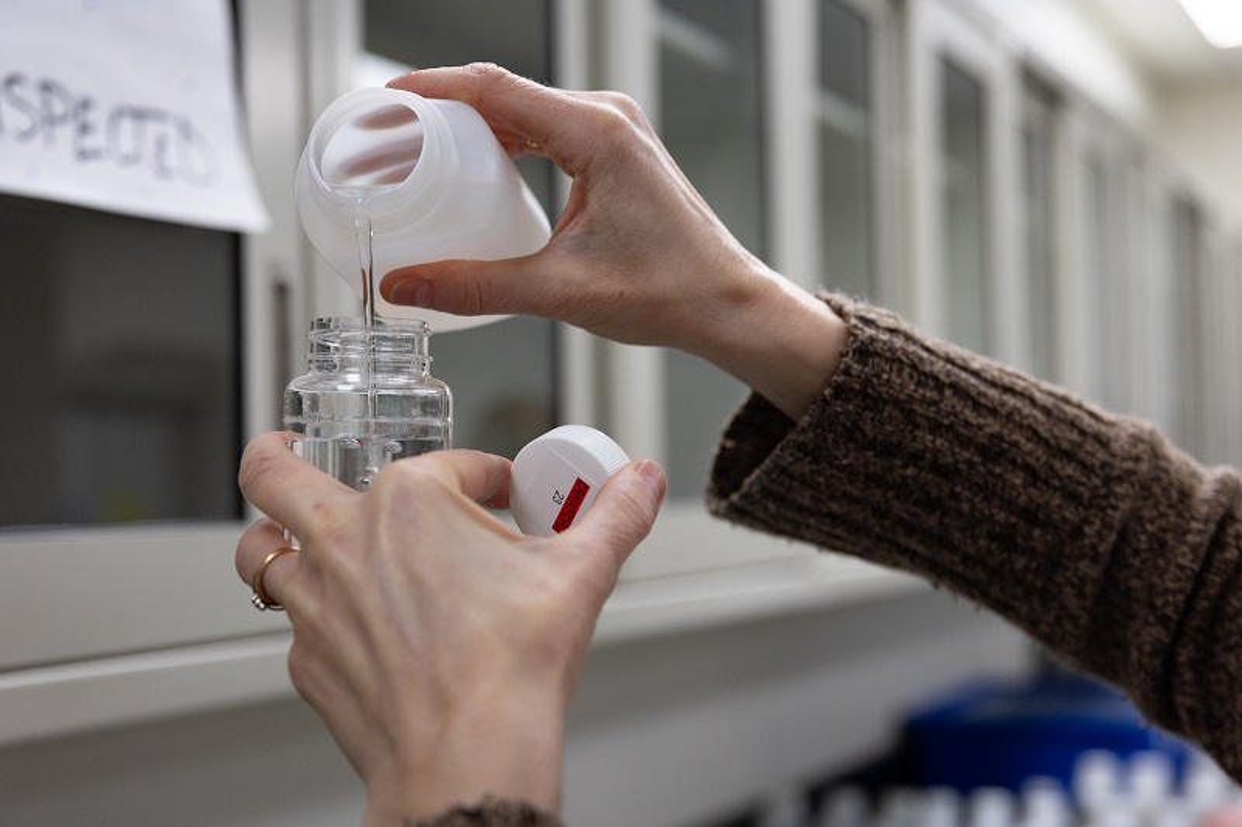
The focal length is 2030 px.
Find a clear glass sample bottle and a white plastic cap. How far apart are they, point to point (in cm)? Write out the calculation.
Clear glass sample bottle: pixel (367, 399), depth ≈ 71.9 cm
White plastic cap: pixel (561, 477), depth ≈ 70.6 cm
Gap in the image plane ≈ 7.4 cm
Depth gap = 71.9 − 70.6 = 1.3 cm
Distance = √(gap in the image plane² + depth gap²) = √(7.4² + 1.3²) = 7.5 cm
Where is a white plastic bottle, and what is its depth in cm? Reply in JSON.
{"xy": [410, 191], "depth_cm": 70.6}
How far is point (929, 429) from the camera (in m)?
0.913
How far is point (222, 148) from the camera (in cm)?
97.0
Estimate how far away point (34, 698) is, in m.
0.879
